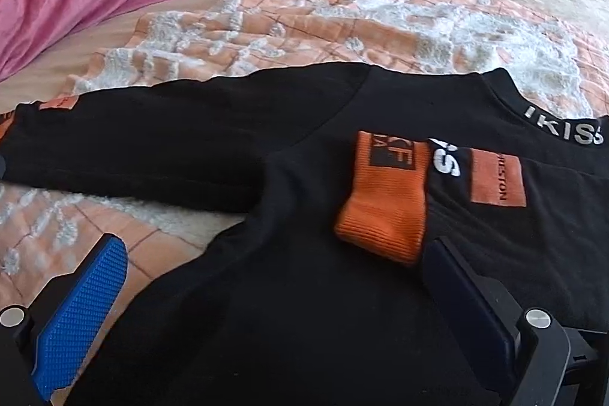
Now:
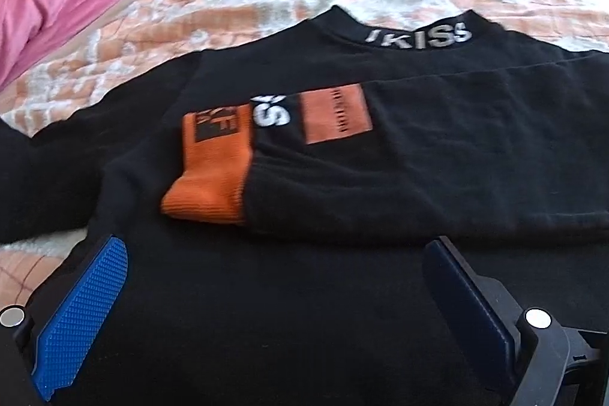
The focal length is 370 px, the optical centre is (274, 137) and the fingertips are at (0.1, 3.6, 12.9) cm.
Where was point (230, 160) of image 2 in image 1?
[404, 196]
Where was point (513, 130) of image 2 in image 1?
out of view
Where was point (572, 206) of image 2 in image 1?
out of view
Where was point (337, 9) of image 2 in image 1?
[504, 73]
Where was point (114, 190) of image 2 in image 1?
[277, 187]
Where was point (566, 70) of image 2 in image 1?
out of view
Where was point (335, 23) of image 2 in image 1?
[500, 86]
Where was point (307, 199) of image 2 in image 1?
[477, 260]
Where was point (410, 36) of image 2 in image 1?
[559, 124]
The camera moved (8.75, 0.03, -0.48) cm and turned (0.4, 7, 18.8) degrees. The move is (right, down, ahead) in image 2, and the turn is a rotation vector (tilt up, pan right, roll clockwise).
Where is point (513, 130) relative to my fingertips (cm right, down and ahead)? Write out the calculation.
In image 1: out of view, so can't triangulate
Depth ≈ 19.9 cm
Right of the camera ≈ 15.2 cm
Down from the camera ≈ -0.5 cm
Offset = (right, down, depth) - fingertips = (15.2, -0.5, 19.9) - (0.1, 3.6, 12.9) = (15.1, -4.1, 7.0) cm
Between the fingers? no
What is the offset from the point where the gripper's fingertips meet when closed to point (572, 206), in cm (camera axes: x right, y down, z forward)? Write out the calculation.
In image 1: out of view, so can't triangulate
Depth ≈ 15.0 cm
Right of the camera ≈ 16.3 cm
Down from the camera ≈ 3.8 cm
Offset = (right, down, depth) - fingertips = (16.3, 3.8, 15.0) - (0.1, 3.6, 12.9) = (16.2, 0.2, 2.1) cm
Between the fingers? no
